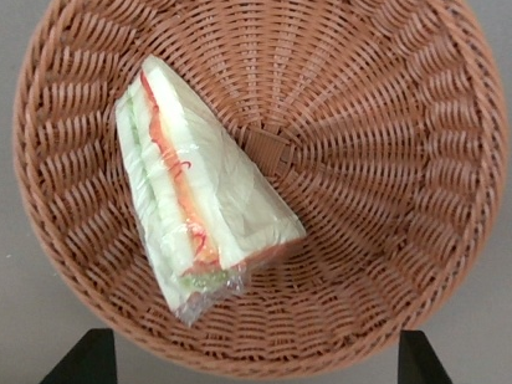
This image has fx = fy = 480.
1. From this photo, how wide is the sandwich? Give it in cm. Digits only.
7.1
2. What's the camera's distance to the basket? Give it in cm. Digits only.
31.1
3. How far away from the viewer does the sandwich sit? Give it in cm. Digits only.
23.9
